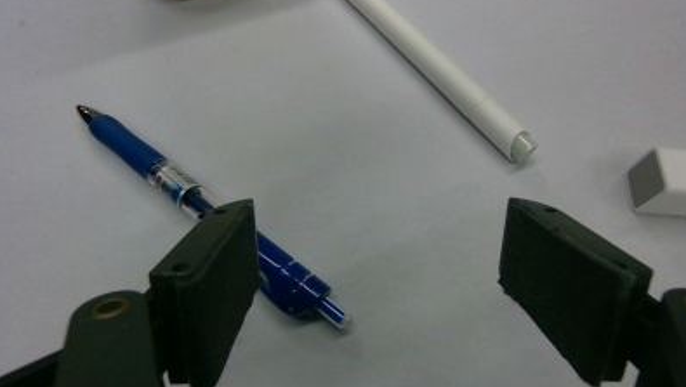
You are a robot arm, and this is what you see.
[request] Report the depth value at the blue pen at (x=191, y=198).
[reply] 147 mm
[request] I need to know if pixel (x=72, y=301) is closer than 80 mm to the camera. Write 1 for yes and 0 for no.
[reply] 0
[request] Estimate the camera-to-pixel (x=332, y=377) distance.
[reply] 123 mm
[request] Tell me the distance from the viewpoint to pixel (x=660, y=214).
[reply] 144 mm
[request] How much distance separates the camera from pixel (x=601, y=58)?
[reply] 183 mm
